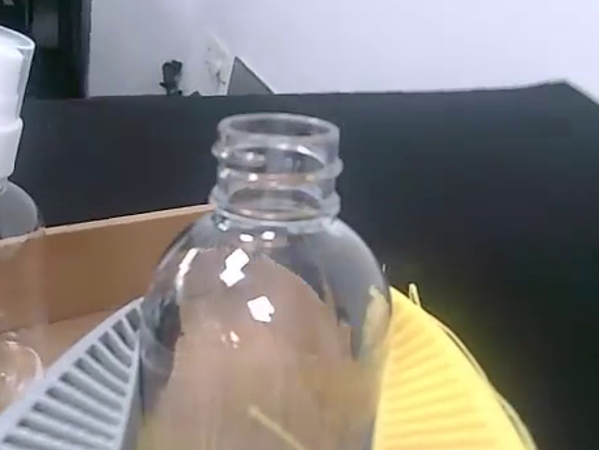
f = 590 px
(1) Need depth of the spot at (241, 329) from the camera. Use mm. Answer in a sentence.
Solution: The depth is 92 mm.
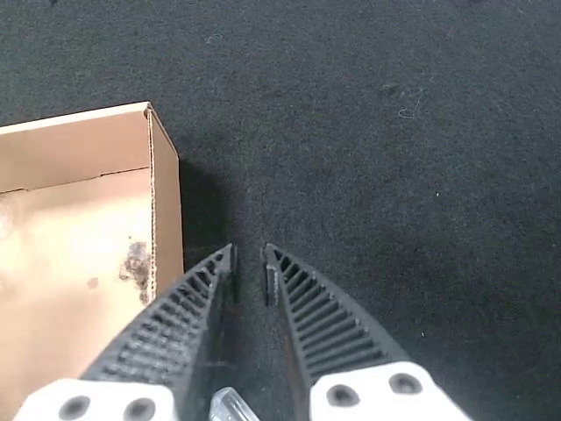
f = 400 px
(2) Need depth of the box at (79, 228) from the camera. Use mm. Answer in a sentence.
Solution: The depth is 243 mm.
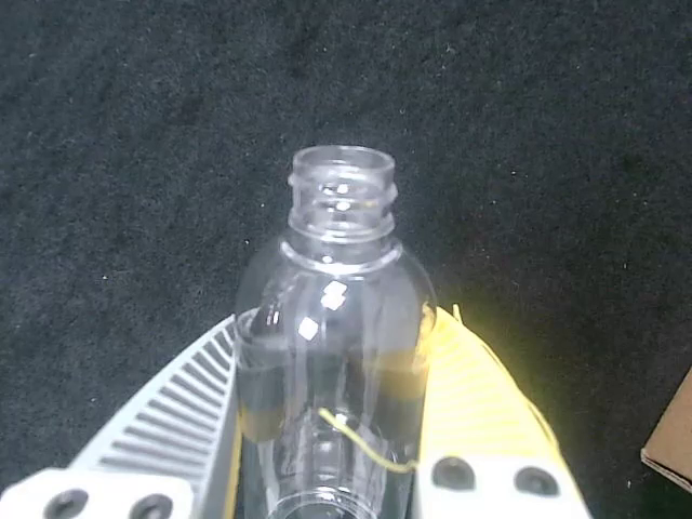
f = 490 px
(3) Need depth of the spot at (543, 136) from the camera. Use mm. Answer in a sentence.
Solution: The depth is 169 mm.
